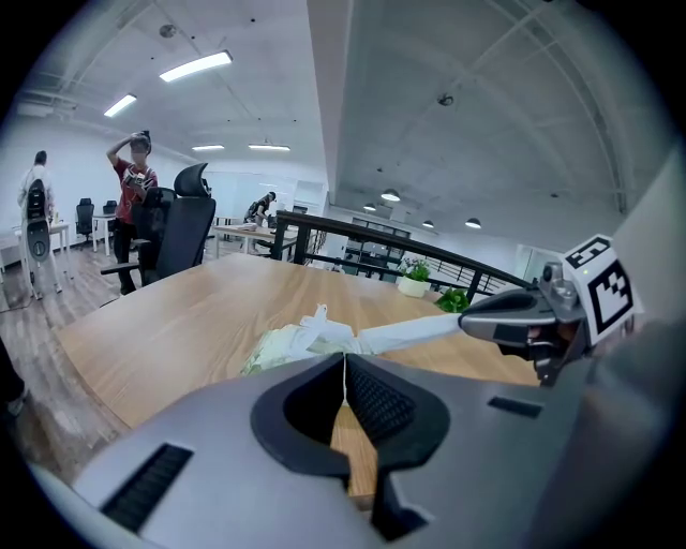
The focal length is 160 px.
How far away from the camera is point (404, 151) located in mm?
3383

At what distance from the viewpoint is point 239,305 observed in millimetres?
365

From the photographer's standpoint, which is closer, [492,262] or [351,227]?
[351,227]

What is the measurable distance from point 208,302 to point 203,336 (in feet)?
0.424

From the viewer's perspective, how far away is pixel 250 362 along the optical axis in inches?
8.40

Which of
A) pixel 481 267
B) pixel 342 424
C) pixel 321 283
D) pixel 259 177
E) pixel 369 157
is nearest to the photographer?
pixel 342 424

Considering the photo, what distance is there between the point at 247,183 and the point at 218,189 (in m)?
1.068

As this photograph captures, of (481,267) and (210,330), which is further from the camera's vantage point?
(481,267)

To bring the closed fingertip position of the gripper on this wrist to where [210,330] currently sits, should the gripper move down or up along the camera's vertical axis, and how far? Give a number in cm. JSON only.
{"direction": "down", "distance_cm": 5.4}

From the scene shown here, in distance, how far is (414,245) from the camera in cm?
96.2

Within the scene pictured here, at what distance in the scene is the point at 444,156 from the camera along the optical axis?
9.999ft

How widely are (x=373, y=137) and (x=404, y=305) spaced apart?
4257 millimetres

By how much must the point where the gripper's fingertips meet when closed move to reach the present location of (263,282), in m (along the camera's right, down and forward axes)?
(-0.281, -0.027, 0.417)

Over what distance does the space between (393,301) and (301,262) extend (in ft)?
2.210

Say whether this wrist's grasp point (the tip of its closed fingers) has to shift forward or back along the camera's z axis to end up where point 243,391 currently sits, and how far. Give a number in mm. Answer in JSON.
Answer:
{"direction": "back", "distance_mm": 54}

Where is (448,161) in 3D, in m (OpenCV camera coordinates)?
(2.688, -2.879, 3.166)

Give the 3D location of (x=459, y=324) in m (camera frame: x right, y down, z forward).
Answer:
(0.143, 0.061, 0.169)

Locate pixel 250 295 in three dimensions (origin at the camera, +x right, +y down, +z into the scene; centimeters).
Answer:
(-26.0, 5.8, 42.2)

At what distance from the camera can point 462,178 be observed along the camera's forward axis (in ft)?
11.637

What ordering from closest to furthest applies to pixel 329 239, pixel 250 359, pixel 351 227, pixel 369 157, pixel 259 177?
pixel 250 359, pixel 351 227, pixel 369 157, pixel 259 177, pixel 329 239

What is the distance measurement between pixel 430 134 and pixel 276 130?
3.712m

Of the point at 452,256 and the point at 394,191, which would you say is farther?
the point at 394,191

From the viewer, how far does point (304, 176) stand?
4864 millimetres

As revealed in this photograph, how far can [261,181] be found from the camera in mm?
4643

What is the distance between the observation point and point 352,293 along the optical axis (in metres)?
0.621

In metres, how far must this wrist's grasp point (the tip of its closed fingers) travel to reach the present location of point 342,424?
0.145

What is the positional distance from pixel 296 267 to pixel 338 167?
3.195m
